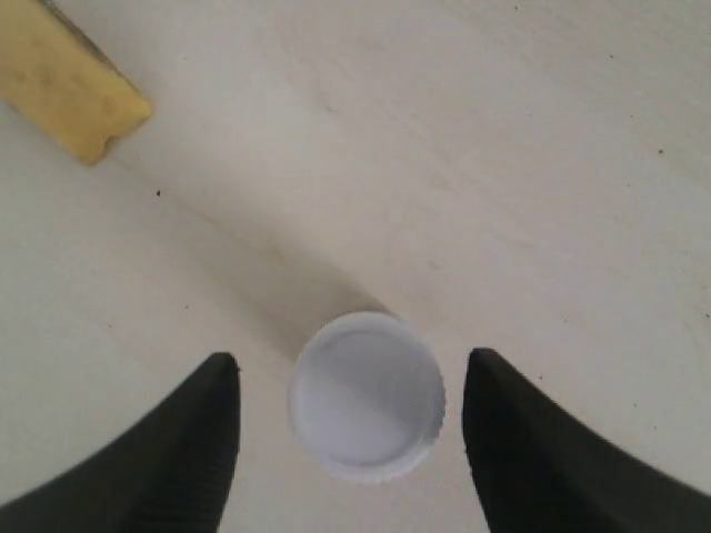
[request] From the camera's view, compared with the round bottle cap at pixel (367, 394), is the yellow sponge at pixel (60, 82) right or left?
[reply] left
[request] From this view, does the round bottle cap at pixel (367, 394) appear wider than 0.71 in? Answer yes or no.
[reply] yes
[request] The yellow sponge at pixel (60, 82) is where the round bottle cap at pixel (367, 394) needs to go. Does it have to move closer to the camera or farther from the camera?
[reply] farther
[request] If you start at the yellow sponge at pixel (60, 82) and move toward the round bottle cap at pixel (367, 394) in the picture, do you go down or up?
[reply] down
